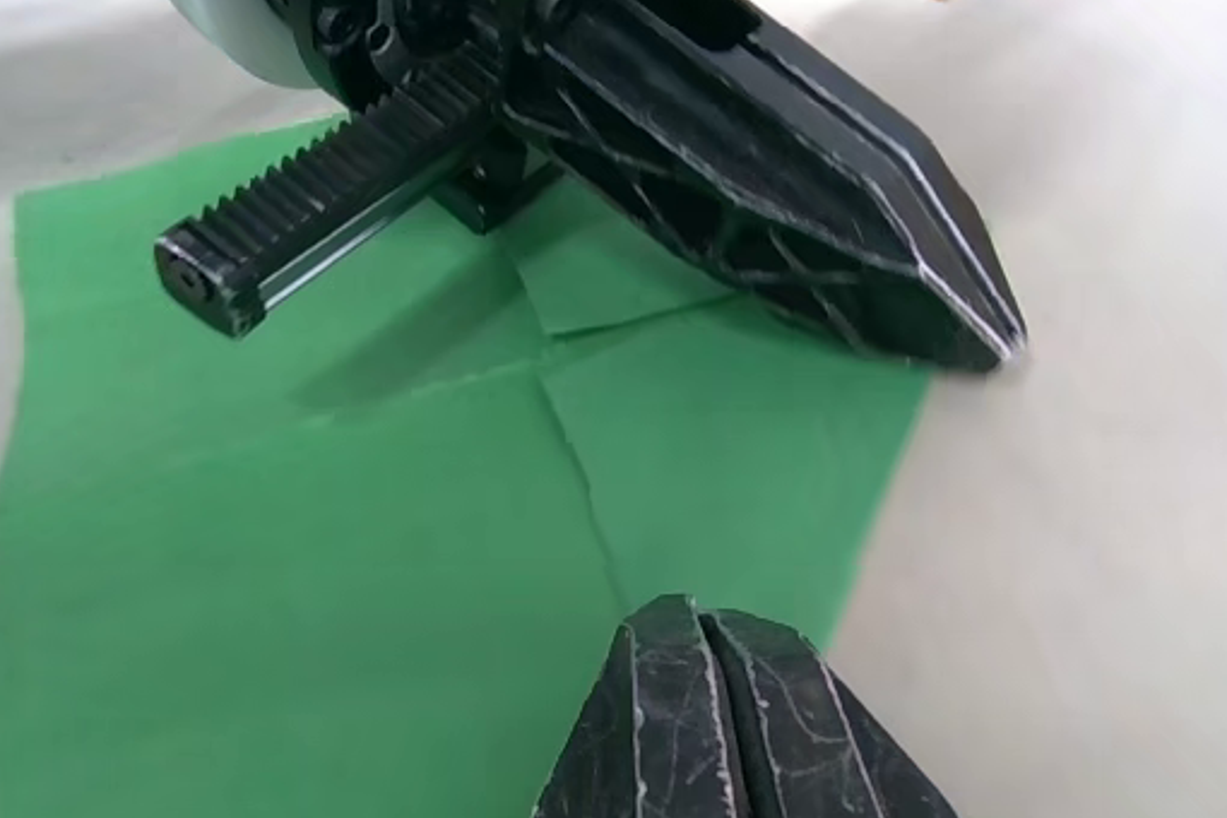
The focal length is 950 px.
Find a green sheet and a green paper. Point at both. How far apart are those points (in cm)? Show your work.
Green sheet: at (321, 564), depth ≈ 11.9 cm
Green paper: at (732, 441), depth ≈ 12.5 cm
Offset in the image plane ≈ 5.5 cm
Depth offset = 12.5 − 11.9 = 0.6 cm
Total distance = √(offset in the image plane² + depth offset²) = √(5.5² + 0.6²) = 5.5 cm
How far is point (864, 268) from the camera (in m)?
0.115
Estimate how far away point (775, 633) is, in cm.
8.1
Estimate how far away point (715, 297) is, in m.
0.137
